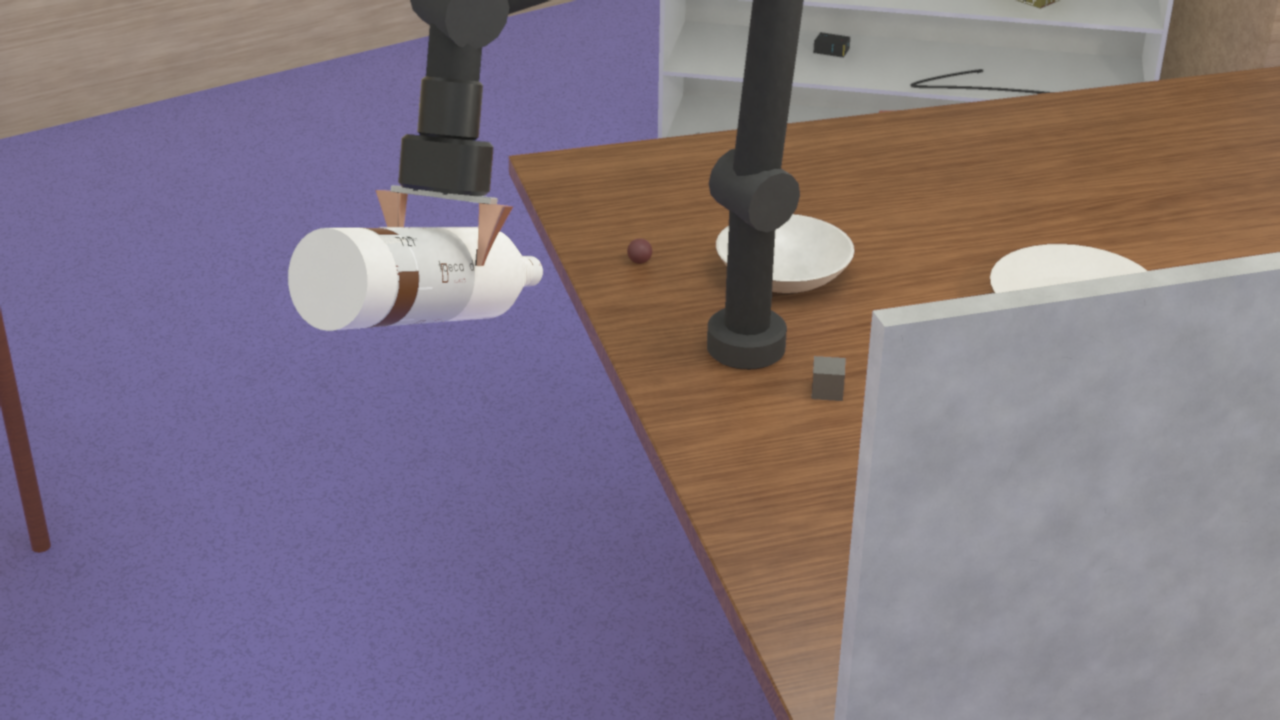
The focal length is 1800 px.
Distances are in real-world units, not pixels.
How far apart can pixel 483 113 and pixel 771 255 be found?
2.153 meters

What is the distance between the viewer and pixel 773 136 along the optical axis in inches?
71.06

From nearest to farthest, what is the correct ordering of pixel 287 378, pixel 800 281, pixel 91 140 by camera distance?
pixel 800 281 → pixel 287 378 → pixel 91 140

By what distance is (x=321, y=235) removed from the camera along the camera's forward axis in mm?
1544

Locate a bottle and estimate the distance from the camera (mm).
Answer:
[404,277], 1565 mm

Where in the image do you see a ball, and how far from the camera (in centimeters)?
[639, 251], 210.3 centimeters

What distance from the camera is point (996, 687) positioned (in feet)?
4.423

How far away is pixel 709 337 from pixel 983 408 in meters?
0.763

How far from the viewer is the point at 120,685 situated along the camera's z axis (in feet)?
7.935

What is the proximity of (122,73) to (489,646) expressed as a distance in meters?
1.961

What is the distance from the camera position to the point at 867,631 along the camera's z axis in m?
1.278

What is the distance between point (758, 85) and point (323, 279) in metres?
0.496

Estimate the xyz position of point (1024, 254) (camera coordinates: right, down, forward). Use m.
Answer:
(0.451, -0.124, 2.109)

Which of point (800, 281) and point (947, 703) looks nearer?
point (947, 703)

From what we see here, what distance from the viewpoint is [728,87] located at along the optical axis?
3.609 m

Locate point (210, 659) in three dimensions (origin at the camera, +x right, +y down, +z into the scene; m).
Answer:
(-0.588, 0.410, 2.463)

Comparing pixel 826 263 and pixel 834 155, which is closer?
pixel 826 263

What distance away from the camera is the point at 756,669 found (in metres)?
1.567

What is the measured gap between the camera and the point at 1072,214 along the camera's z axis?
2239 millimetres
